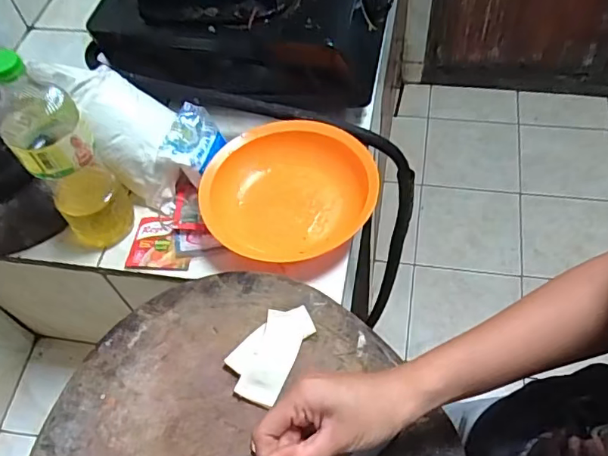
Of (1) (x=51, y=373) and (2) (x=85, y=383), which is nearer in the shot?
(2) (x=85, y=383)

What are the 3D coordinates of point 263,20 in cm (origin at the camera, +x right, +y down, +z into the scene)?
(-4.9, -25.0, 66.6)

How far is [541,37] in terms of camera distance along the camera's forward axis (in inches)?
65.25

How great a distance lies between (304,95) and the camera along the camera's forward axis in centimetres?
70.7

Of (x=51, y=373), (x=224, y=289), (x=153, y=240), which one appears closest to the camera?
(x=224, y=289)

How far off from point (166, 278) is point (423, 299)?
914mm

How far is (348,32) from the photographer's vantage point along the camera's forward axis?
2.316ft

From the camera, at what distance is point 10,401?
0.797 meters

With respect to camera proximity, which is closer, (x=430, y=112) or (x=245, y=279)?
(x=245, y=279)

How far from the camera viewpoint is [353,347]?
48.0 cm

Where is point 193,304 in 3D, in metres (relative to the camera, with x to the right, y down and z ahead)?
(-0.111, 0.078, 0.518)

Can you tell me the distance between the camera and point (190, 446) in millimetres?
440

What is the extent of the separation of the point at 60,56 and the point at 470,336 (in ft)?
2.569

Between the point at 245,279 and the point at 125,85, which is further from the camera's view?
the point at 125,85

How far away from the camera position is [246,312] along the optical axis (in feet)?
1.678

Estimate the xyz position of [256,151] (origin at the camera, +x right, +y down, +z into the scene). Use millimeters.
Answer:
(-59, -93, 665)

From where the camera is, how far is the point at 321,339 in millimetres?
486

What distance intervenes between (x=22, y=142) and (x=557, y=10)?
1585 mm

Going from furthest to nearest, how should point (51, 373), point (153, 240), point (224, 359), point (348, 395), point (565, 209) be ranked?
point (565, 209) > point (51, 373) > point (153, 240) > point (224, 359) > point (348, 395)

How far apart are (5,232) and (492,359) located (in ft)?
1.849

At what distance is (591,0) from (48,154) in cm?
160.6

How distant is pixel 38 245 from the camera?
0.633m

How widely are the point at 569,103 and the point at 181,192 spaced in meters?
1.538
